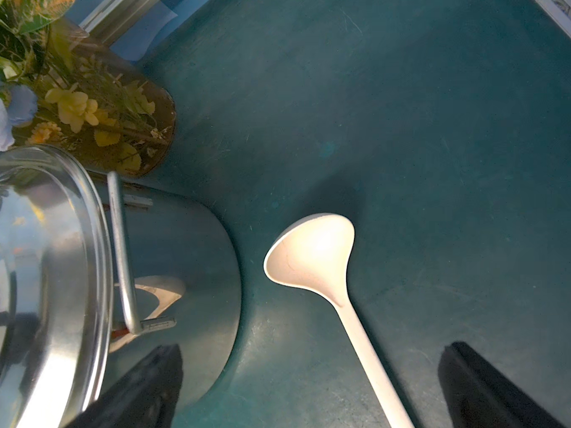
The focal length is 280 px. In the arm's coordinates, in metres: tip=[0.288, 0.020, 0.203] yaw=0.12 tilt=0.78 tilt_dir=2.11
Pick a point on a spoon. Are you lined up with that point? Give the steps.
Spoon: pixel (309, 253)
Where the gripper would land, going straight down: (381, 311)
Gap right in the image: about -0.059 m
Gap up in the image: about 0.050 m
Image right, in the arm's axes = (cos(yaw), sin(yaw)) = (cos(0.12), sin(0.12)) = (0.993, 0.120)
Image up, in the arm's axes = (-sin(yaw), cos(yaw)) = (-0.120, 0.993)
Move = gap right * image right + gap up * image up = -0.059 * (0.993, 0.120) + 0.050 * (-0.120, 0.993) = (-0.065, 0.043) m
Goal = tip + move = (0.288, 0.020) + (-0.065, 0.043) = (0.223, 0.063) m
Distance to move = sqrt((-0.065)^2 + 0.043^2) = 0.078 m
Lined up (within 0.02 m)? 0.078 >= 0.02, so no
